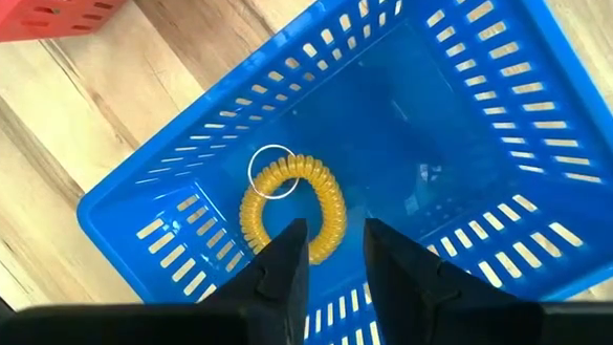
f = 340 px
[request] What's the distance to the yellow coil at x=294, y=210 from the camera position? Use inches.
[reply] 6.5 in
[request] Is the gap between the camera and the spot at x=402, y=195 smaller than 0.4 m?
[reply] yep
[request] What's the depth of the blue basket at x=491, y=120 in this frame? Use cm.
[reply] 13.8 cm
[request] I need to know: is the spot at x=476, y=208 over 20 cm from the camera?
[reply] nope
